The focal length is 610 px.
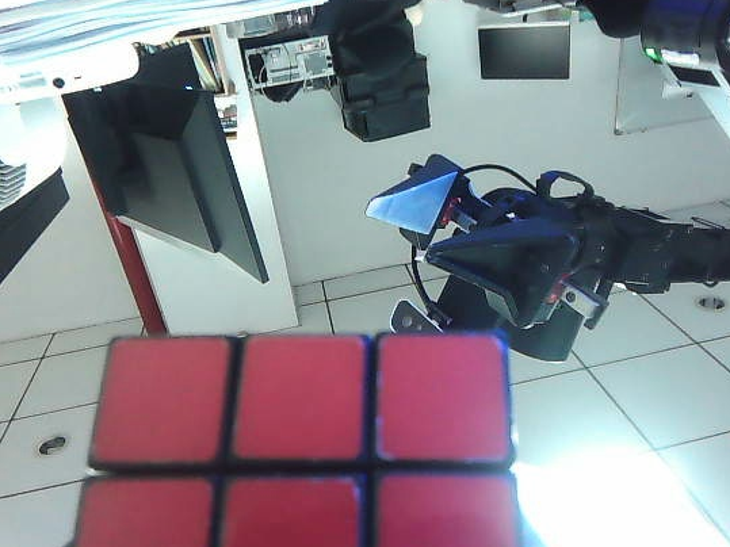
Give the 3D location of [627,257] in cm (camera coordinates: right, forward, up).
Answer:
(19.5, 45.7, 1.2)

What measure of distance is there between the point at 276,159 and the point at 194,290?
89.8 cm

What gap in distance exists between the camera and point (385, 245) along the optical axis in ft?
12.949

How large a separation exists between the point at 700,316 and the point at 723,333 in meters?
0.159

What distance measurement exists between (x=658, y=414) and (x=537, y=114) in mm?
1823

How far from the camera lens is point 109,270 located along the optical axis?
3640 millimetres

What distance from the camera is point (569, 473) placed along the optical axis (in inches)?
106.03

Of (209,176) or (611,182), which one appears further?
(611,182)

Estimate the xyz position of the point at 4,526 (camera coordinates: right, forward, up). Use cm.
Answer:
(-160.6, 276.4, -112.7)

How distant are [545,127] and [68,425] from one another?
3.149 meters

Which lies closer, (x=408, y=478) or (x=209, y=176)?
(x=408, y=478)

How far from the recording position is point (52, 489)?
291.7cm

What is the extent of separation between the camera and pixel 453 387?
87 millimetres

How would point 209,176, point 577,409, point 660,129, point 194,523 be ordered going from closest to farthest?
point 194,523
point 209,176
point 577,409
point 660,129

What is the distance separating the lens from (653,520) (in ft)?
8.137

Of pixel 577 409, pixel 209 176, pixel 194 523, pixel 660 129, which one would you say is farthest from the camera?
pixel 660 129

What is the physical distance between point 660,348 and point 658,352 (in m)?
0.026

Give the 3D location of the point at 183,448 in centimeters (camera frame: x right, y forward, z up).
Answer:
(-2.5, 8.5, -2.4)

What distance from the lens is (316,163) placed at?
3576 mm

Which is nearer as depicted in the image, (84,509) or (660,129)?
(84,509)

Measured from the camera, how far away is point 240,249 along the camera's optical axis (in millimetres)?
1145

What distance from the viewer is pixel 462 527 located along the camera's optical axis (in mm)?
80

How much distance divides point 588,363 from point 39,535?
2.746 metres
